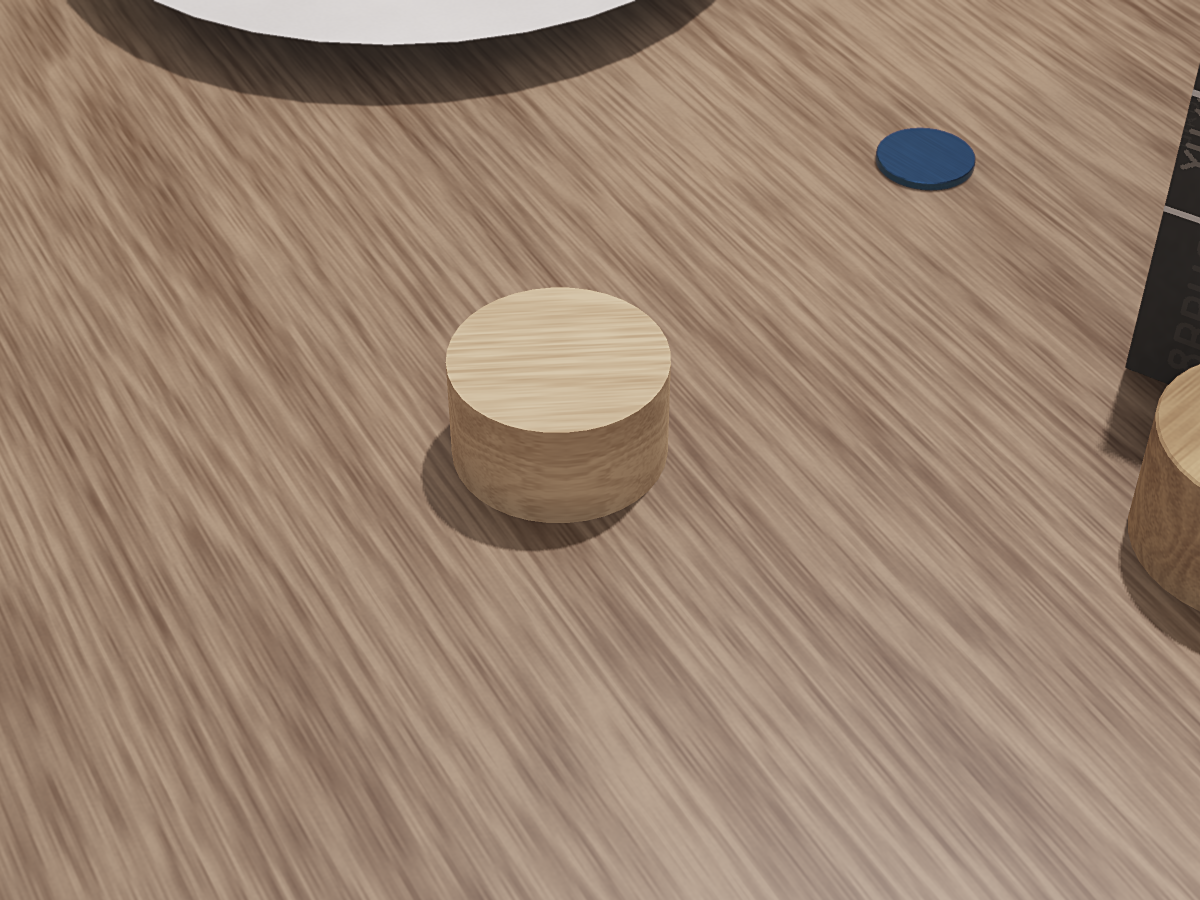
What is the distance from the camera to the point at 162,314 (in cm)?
37.5

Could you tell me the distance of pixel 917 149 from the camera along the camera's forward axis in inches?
16.27

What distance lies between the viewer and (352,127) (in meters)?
0.42

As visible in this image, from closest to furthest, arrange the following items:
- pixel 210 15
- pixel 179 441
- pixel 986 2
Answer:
pixel 179 441
pixel 210 15
pixel 986 2

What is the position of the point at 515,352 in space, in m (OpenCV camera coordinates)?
(-0.015, -0.017, 0.334)

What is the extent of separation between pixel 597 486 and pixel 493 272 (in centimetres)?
7.3

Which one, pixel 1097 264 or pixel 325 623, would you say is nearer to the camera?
pixel 325 623

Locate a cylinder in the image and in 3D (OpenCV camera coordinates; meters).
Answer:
(559,404), at (-0.007, -0.008, 0.324)

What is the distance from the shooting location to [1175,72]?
440 mm

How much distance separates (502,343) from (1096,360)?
0.376 ft

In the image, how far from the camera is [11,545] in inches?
12.95

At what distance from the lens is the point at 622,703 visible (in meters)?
0.30

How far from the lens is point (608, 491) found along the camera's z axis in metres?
0.33

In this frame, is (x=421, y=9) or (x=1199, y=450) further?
(x=421, y=9)

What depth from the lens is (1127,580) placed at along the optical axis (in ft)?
1.06

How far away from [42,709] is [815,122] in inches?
8.41

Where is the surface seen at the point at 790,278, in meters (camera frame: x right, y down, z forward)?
(0.038, -0.034, 0.384)

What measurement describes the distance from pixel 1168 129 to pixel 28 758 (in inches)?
10.77
